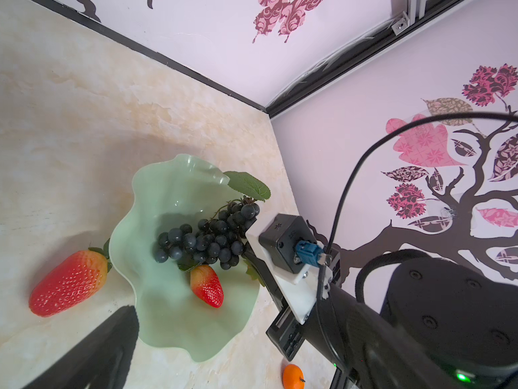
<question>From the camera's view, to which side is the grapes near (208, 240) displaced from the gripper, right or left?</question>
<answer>left</answer>
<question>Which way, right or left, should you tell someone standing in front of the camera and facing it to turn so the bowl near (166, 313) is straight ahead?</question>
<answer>right</answer>
